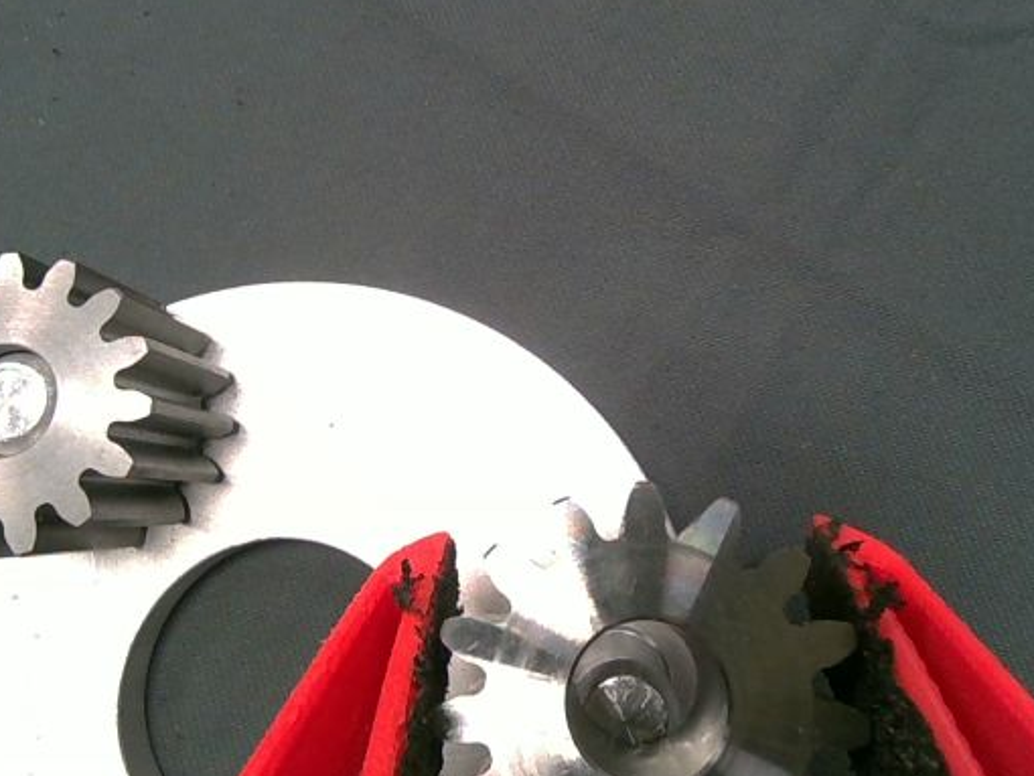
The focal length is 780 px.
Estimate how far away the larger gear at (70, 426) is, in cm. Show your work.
Actual size ≈ 3.7 cm
Edges: (70, 262), (70, 525)
Size in the image = 525 − 262 = 263 px
Distance = focal length × actual size ÷ size in the image = 780 × 3.7 ÷ 263 = 11.0 cm
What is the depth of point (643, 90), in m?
0.156
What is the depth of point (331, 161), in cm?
15.1
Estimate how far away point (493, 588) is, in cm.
8.4
